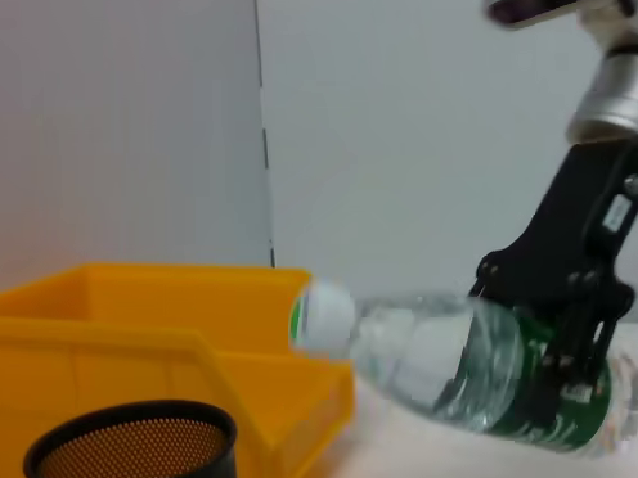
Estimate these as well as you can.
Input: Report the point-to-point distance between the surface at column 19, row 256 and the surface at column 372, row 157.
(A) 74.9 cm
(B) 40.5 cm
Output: B
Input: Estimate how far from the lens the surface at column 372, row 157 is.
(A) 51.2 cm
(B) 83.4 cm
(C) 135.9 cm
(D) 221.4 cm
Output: B
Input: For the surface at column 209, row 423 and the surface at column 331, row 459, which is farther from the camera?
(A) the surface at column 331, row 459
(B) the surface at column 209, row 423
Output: A
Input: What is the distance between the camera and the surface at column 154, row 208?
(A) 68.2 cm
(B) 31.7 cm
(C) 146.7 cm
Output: A
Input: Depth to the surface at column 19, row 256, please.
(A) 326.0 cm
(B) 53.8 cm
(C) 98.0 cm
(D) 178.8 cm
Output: B
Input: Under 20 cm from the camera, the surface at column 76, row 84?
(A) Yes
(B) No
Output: B
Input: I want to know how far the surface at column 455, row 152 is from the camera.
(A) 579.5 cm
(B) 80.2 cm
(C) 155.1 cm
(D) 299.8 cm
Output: B
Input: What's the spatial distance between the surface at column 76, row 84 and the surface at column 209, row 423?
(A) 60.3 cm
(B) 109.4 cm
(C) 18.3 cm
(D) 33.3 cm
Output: D
